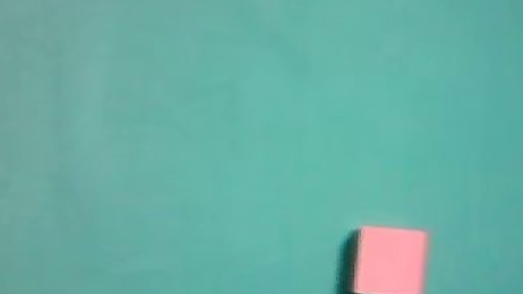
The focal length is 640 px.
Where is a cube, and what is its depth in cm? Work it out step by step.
Position in the image: (390, 264)
Edge pixels: (356, 259), (424, 265)
Span in the image = √((424 - 356)² + (265 - 259)²) = 68 px
True span ≈ 3.1 cm
Distance = focal length · true span / span in the image = 640 · 3.1 / 68 = 29.2 cm
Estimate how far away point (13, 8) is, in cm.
31.5
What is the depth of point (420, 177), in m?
0.33
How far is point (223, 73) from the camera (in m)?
0.32
